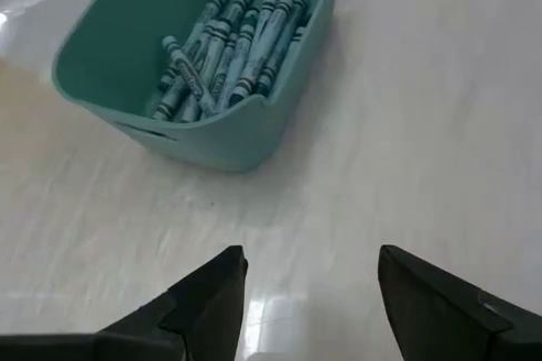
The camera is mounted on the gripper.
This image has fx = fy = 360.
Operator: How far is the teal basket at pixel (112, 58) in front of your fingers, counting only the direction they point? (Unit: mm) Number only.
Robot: 105
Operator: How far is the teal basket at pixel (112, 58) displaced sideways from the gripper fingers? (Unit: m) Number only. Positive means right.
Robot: -0.098
